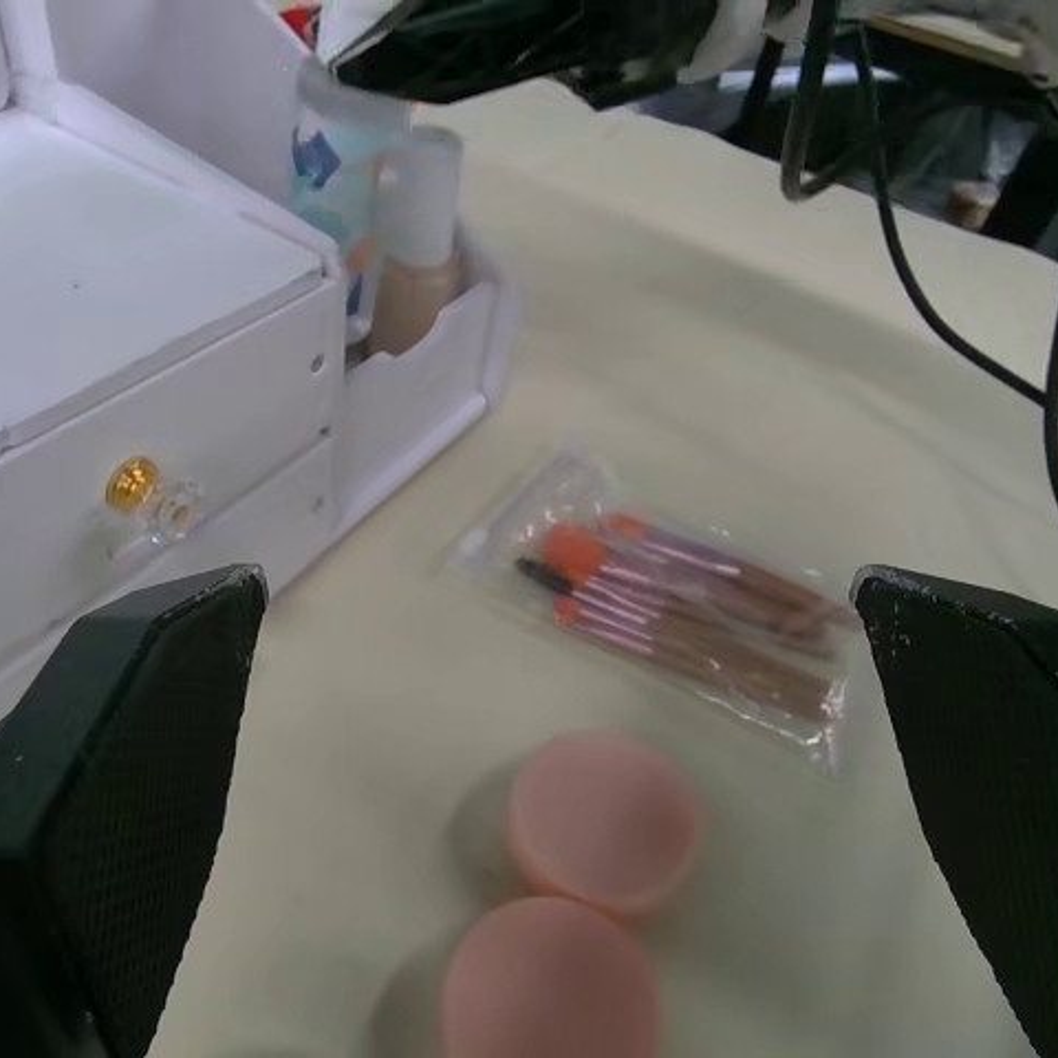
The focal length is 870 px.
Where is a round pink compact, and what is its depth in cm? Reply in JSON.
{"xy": [549, 981], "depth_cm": 21.4}
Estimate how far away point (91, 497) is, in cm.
20.1
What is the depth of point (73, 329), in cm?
20.5
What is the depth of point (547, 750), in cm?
26.5
